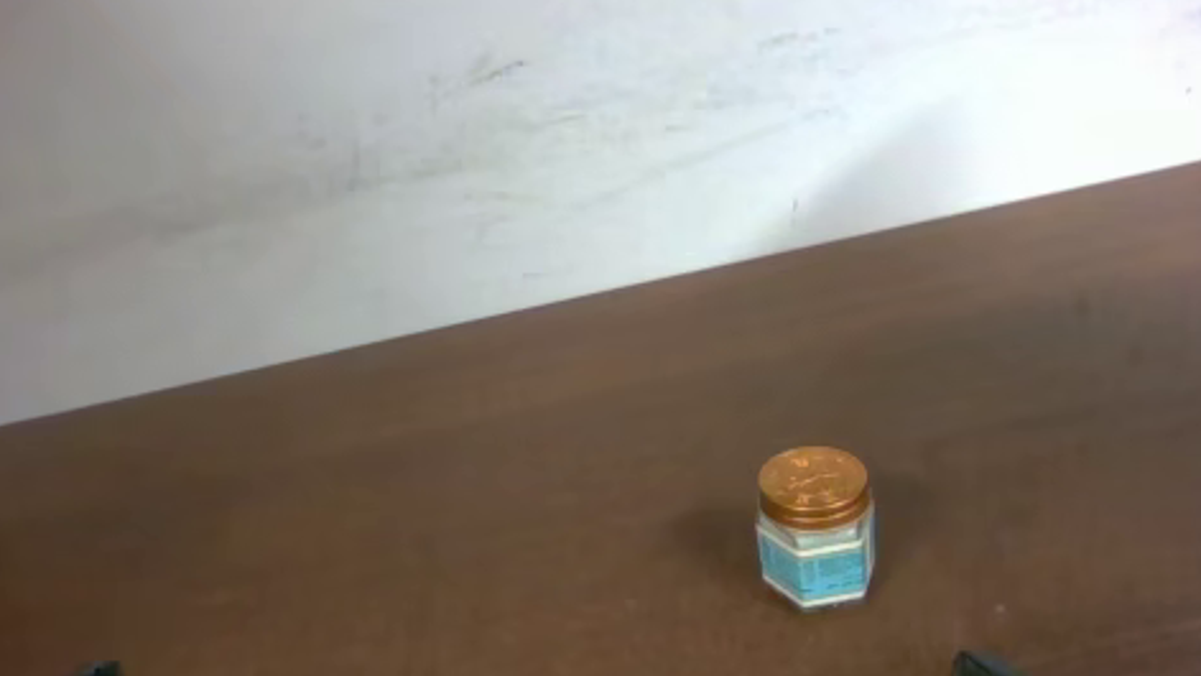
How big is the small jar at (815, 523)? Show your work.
True size ≈ 6.1 cm
Edges: (815, 447), (815, 608)
Size in the image = 608 - 447 = 161 px
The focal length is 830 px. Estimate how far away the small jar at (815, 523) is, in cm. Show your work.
Distance = focal length · true size / size in the image = 830 · 6.1 / 161 = 31.4 cm
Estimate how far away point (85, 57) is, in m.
0.542
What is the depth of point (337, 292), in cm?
62.6
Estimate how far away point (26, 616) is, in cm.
43.8
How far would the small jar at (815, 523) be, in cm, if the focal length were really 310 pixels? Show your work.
Distance = focal length · true size / size in the image = 310 · 6.1 / 161 = 11.7 cm
